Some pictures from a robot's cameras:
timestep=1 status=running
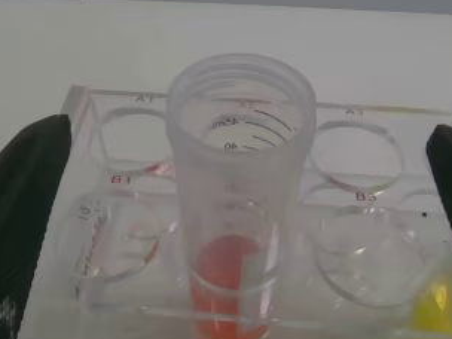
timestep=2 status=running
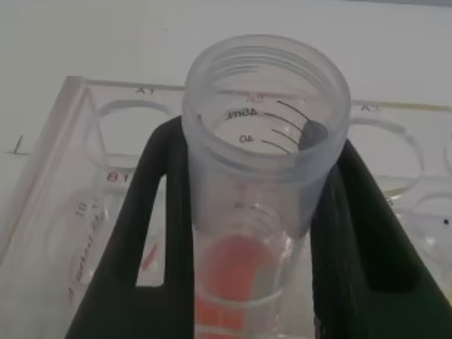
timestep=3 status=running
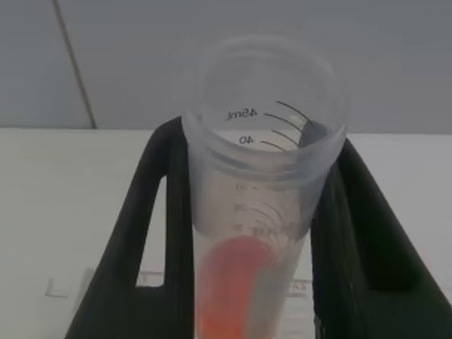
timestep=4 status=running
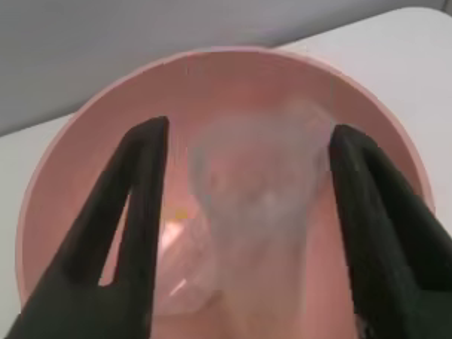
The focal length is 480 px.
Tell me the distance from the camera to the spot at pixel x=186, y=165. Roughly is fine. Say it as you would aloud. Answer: Twenty-three centimetres.
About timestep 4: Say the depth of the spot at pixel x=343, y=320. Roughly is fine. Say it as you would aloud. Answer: Nineteen centimetres.
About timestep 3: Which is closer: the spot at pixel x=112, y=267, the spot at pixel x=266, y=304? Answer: The spot at pixel x=112, y=267.
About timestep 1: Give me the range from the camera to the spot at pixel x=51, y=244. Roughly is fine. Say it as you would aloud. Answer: Twenty-two centimetres.
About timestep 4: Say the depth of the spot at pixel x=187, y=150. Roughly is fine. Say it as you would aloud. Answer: Twenty-three centimetres.
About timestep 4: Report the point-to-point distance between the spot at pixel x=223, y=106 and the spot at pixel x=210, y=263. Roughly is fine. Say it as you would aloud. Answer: Seven centimetres.
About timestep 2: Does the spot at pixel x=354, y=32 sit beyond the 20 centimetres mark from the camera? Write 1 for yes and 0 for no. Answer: 1
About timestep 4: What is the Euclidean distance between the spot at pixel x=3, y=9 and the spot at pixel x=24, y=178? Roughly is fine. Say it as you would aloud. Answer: Ten centimetres.
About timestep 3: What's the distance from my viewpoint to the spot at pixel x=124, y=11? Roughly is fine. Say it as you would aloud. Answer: Thirty-three centimetres.
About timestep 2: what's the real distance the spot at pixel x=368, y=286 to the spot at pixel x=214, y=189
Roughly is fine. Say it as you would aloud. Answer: Four centimetres.
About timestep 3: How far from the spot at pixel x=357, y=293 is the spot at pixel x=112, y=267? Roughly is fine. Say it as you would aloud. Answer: Four centimetres.
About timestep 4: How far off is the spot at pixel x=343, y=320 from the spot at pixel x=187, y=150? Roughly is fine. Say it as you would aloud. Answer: Ten centimetres.
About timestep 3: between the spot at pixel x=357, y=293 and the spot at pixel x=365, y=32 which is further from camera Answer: The spot at pixel x=365, y=32.
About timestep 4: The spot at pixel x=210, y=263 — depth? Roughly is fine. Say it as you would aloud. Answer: Twenty-two centimetres.
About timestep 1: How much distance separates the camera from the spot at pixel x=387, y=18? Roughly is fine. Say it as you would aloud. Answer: Thirty-three centimetres.
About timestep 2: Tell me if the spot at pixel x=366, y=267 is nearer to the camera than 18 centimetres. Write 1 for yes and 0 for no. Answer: 1
